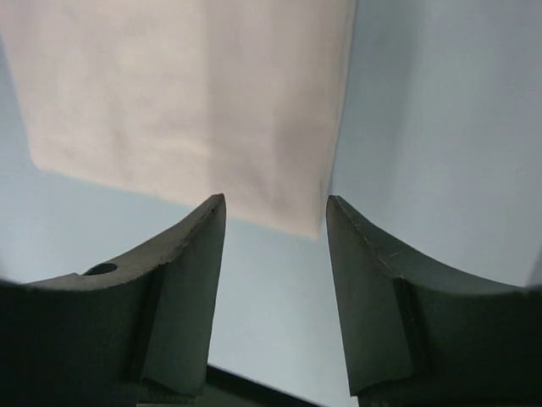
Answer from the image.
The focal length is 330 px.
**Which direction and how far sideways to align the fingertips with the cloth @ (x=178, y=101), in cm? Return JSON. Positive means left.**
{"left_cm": 5.9}

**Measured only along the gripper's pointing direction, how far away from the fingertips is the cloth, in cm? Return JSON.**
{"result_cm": 9.8}

